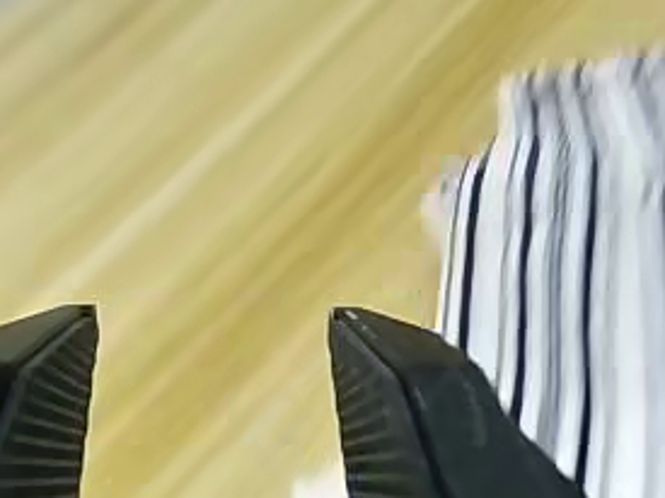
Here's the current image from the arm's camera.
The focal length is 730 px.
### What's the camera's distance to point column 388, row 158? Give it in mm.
310 mm from the camera.

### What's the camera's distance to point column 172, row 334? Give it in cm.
Its depth is about 28.3 cm.

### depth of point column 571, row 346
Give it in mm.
216 mm or so.

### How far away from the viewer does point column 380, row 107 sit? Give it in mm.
337 mm.

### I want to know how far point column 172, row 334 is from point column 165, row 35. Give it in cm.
roughly 28.6 cm

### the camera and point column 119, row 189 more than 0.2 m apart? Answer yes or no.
yes

